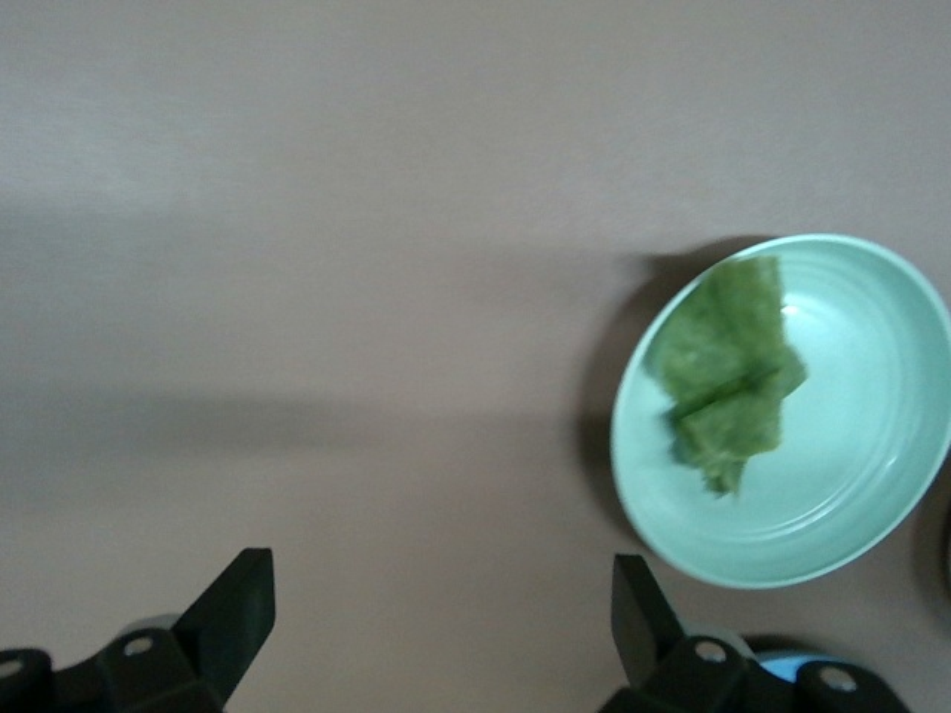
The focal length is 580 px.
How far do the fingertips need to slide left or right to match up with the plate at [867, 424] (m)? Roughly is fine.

Right by 0.23 m

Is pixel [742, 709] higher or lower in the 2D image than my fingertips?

Lower

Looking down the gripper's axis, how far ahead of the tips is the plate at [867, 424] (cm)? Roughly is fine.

17 cm

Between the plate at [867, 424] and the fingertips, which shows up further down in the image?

The fingertips

